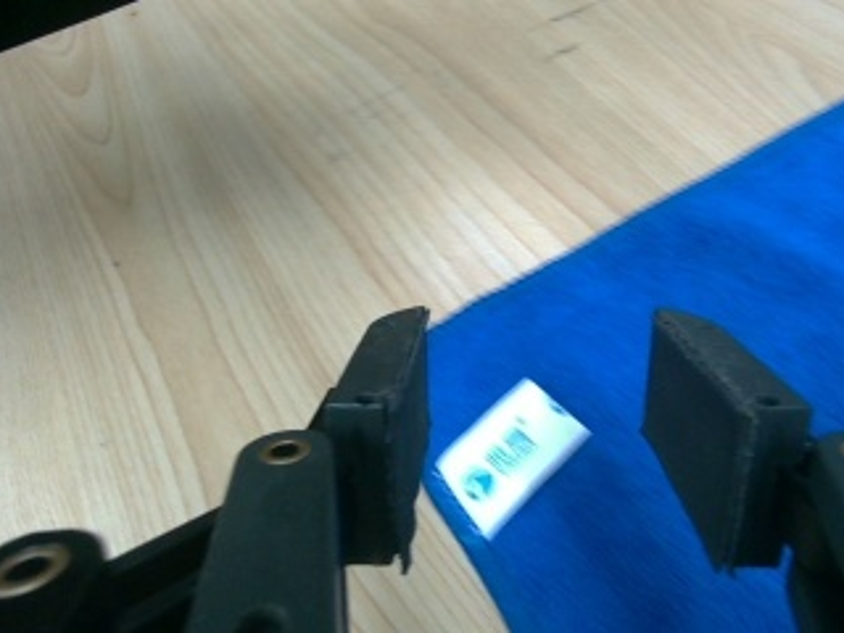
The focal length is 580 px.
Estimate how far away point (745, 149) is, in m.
0.193
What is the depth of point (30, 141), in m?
0.229
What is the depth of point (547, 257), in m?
0.176
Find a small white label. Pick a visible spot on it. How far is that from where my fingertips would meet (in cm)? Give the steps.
Where the fingertips would meet: pixel (534, 349), depth ≈ 11.2 cm
Small white label: pixel (526, 433), depth ≈ 14.4 cm
Forward = object depth - fingertip depth = 14.4 - 11.2 = 3.2 cm
Right of the fingertips ≈ 0.0 cm
Down from the fingertips ≈ 2.3 cm
Total distance = √(forward² + right² + down²) = √(3.2² + 0.0² + 2.3²) = 3.9 cm
